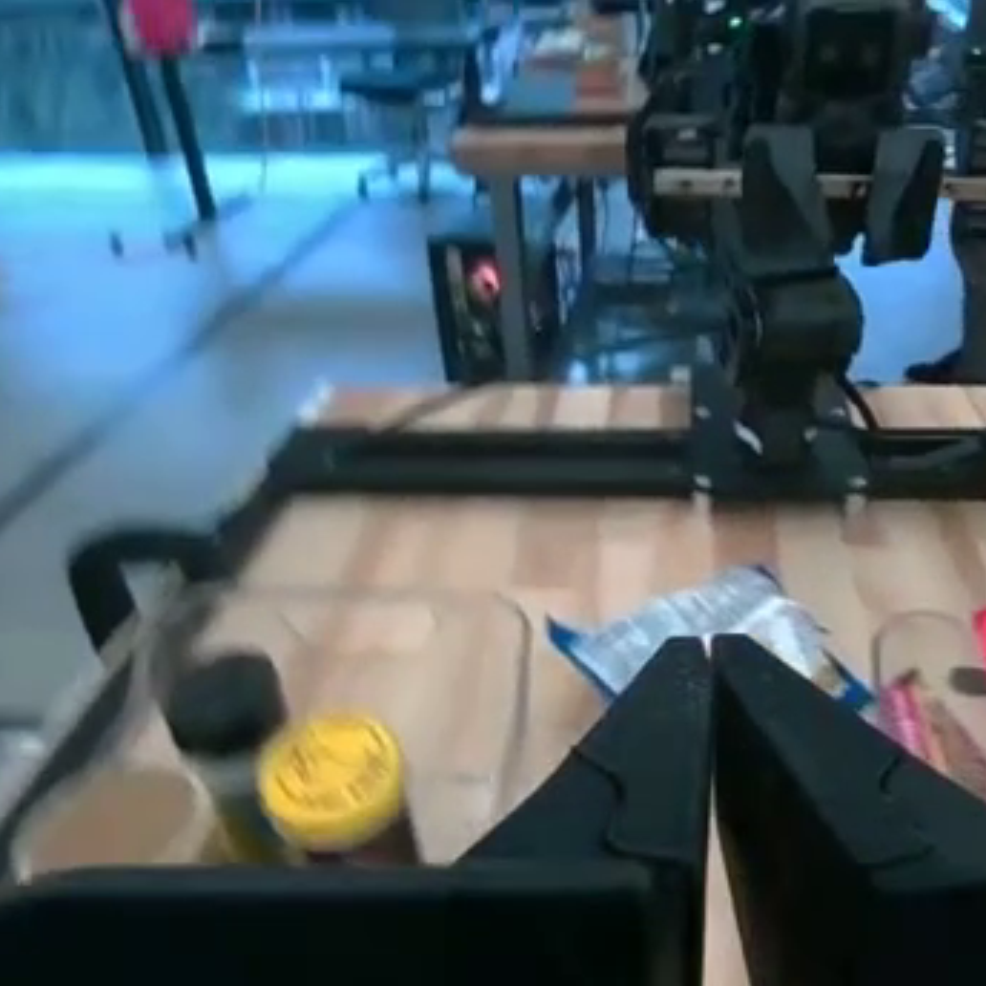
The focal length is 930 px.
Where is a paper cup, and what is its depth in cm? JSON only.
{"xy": [133, 812], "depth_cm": 30.7}
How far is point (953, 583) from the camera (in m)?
0.583
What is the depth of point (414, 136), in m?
4.502
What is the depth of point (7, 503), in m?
2.371
